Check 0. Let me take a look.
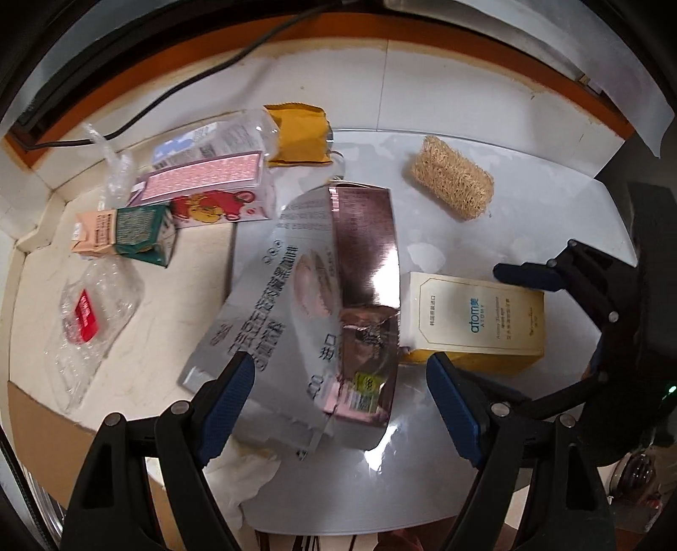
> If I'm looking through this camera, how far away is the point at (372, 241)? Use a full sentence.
From the look of it, the point at (372, 241) is 128 mm from the camera.
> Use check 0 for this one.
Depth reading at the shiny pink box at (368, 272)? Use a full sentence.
The camera is separated from the shiny pink box at (368, 272) by 130 mm.
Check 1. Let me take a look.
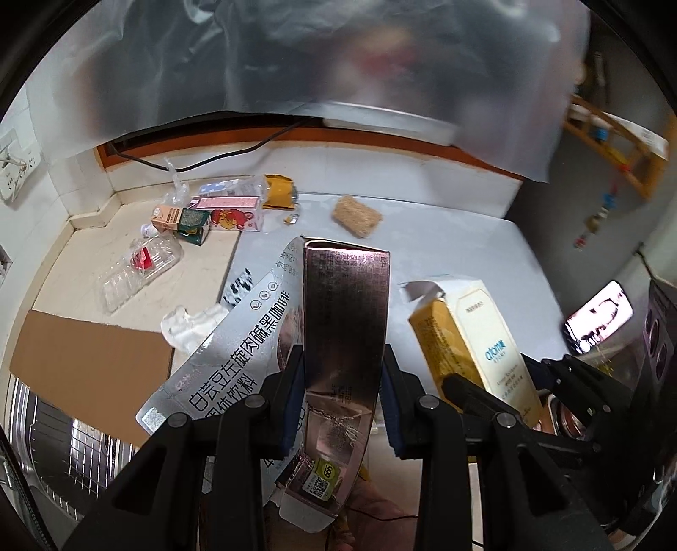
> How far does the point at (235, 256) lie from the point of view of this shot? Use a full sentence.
From where the picture was taken, the point at (235, 256) is about 390 mm away.
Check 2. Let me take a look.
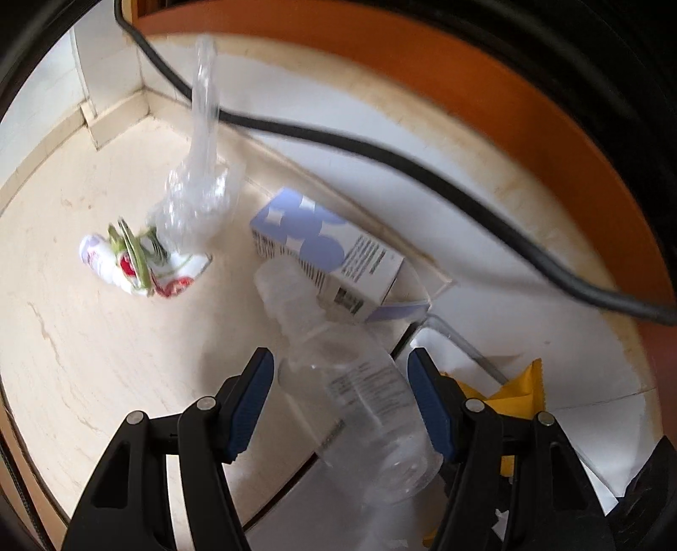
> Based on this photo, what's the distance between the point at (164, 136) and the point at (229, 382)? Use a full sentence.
Measured in 3D, the distance from the point at (164, 136) to the point at (229, 382) is 244 mm.
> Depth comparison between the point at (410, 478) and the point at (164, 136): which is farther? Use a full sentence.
Of the point at (410, 478) and the point at (164, 136), the more remote from the camera is the point at (164, 136).
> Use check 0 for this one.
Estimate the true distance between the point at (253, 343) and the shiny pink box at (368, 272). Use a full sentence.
Measured point to point, the point at (253, 343) and the shiny pink box at (368, 272) are 78 mm apart.
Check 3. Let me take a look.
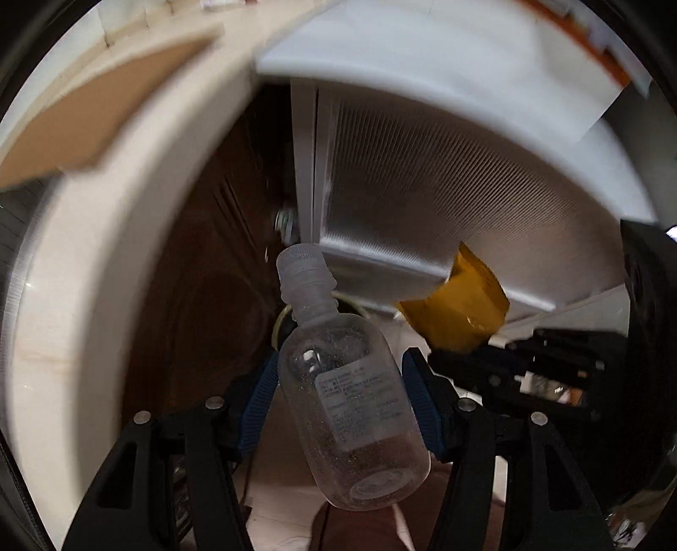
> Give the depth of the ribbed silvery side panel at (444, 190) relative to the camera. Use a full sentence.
The depth of the ribbed silvery side panel at (444, 190) is 251 mm.
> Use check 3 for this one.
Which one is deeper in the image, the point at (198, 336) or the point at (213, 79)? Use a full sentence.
Comparing the point at (213, 79) with the point at (198, 336), the object at greater depth is the point at (198, 336).
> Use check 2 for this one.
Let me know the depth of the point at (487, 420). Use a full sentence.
Relative to the camera, the point at (487, 420) sits at a depth of 61 mm.
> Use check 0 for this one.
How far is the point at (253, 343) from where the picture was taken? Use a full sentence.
From where the picture was taken, the point at (253, 343) is about 146 mm away.
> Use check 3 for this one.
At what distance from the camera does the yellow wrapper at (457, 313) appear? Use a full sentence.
The yellow wrapper at (457, 313) lies at roughly 127 mm from the camera.
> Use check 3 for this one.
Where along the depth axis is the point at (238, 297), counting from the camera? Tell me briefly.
The point at (238, 297) sits 333 mm from the camera.
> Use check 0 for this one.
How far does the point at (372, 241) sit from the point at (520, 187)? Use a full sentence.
The segment joining the point at (520, 187) and the point at (372, 241) has a length of 246 mm.
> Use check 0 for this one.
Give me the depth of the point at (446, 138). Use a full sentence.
The estimated depth of the point at (446, 138) from the camera is 256 mm.
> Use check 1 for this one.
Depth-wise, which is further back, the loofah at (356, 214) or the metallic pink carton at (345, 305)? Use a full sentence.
Of the pair the loofah at (356, 214) and the metallic pink carton at (345, 305), the one farther out is the loofah.
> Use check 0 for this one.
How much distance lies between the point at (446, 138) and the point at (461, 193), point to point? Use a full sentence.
The distance from the point at (446, 138) to the point at (461, 193) is 122 mm.
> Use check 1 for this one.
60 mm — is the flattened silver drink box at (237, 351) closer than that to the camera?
Nope.
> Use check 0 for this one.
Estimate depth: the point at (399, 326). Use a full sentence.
Measured from the camera, the point at (399, 326) is 145 mm away.
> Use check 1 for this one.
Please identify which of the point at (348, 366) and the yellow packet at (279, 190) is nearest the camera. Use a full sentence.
Weighing the point at (348, 366) against the yellow packet at (279, 190) for camera distance, the nearer is the point at (348, 366).
